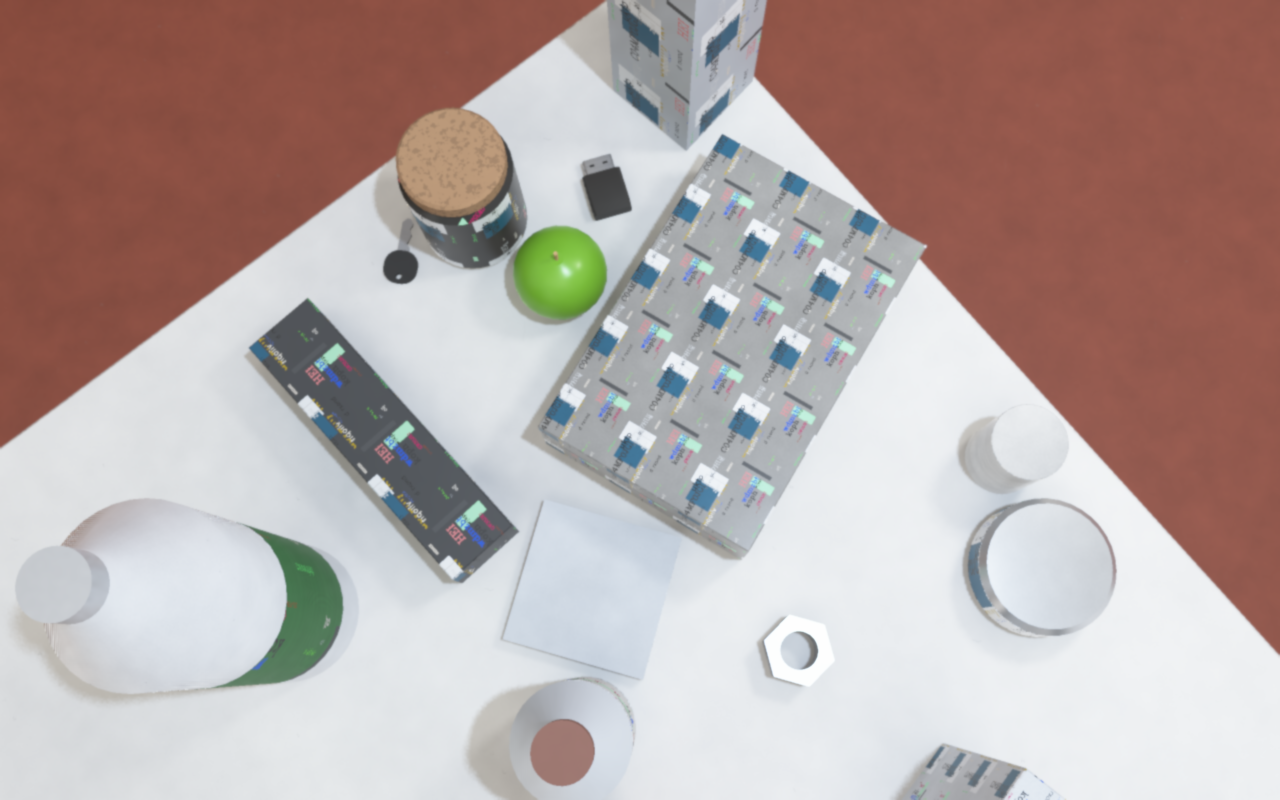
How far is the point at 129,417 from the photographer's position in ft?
2.618

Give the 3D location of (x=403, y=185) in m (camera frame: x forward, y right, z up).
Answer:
(0.716, -0.142, 0.129)

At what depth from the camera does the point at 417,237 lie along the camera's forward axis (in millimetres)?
822

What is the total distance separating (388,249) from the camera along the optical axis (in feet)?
2.692

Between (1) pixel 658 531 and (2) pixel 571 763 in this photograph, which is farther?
(1) pixel 658 531

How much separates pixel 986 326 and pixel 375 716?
116.1 centimetres

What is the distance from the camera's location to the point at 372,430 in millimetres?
754

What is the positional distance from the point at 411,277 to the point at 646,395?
0.641ft

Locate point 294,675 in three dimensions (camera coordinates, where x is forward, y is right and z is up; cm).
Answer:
(70.8, -20.5, -16.3)

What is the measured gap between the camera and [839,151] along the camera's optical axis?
1725mm

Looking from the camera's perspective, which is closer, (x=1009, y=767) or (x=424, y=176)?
(x=1009, y=767)

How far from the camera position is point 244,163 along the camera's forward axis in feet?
5.682

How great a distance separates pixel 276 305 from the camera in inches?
32.01

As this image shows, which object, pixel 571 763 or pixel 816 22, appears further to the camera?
pixel 816 22

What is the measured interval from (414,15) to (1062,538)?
1.368 m

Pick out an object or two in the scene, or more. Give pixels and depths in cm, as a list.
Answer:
- plug (605, 188): 81.7 cm
- box (384, 441): 75.2 cm

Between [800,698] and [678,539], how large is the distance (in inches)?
4.96

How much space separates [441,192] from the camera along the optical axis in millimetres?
713
